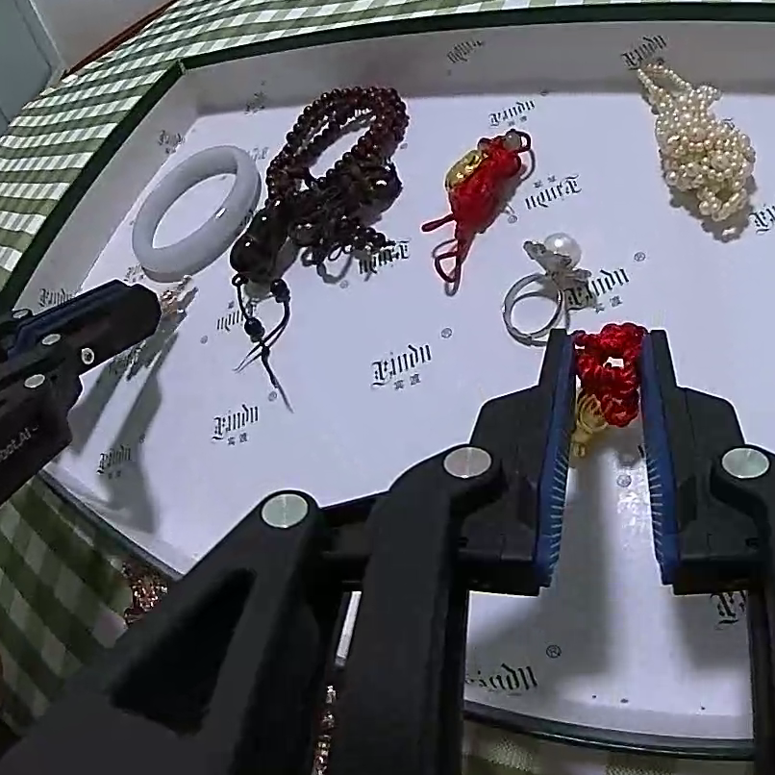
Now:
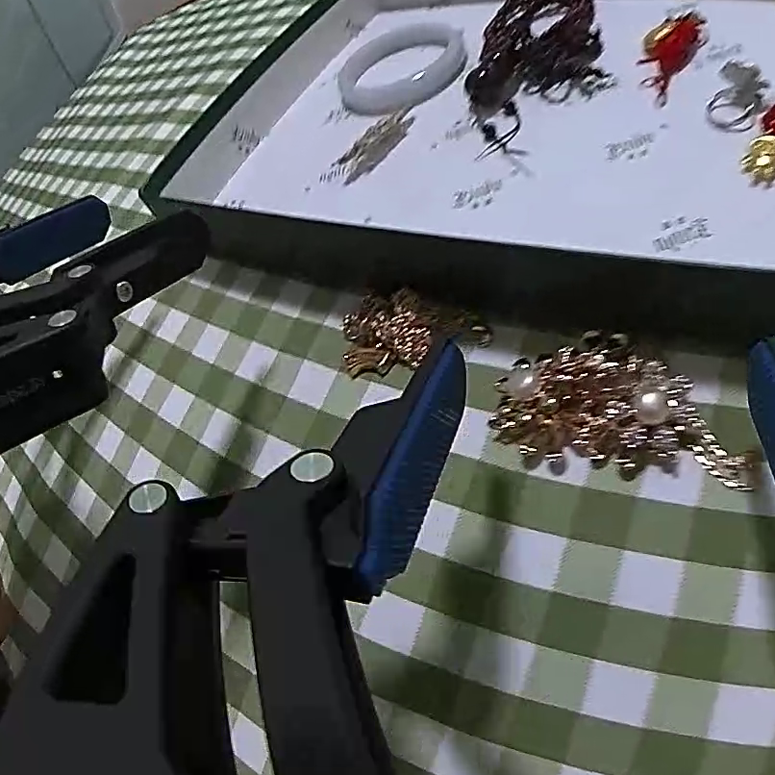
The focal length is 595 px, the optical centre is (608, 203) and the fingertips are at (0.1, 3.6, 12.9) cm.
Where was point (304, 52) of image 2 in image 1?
[113, 183]
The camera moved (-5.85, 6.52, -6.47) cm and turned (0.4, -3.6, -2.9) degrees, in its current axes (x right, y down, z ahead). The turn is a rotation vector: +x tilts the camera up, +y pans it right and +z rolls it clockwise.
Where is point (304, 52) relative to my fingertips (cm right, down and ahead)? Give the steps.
Match in image 1: (113, 183)
Lens distortion: too large to triangulate
Depth ≈ 29.3 cm
Right of the camera ≈ -17.0 cm
Down from the camera ≈ -8.4 cm
Offset = (right, down, depth) - fingertips = (-17.0, -8.4, 29.3) - (0.1, 3.6, 12.9) = (-17.1, -12.0, 16.4) cm
Would the fingertips close on that exact spot? no
